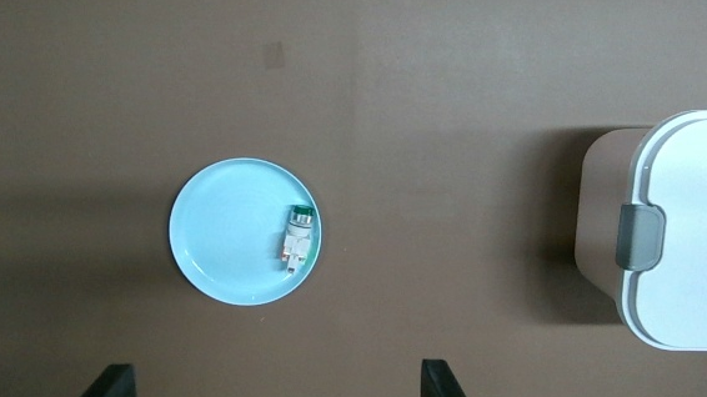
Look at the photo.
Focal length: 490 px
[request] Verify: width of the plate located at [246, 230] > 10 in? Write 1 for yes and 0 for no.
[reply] 0
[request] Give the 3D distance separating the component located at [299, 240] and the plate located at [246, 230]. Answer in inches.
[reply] Approximately 2.9 in.
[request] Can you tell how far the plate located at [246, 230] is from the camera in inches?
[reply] Close to 23.7 in.
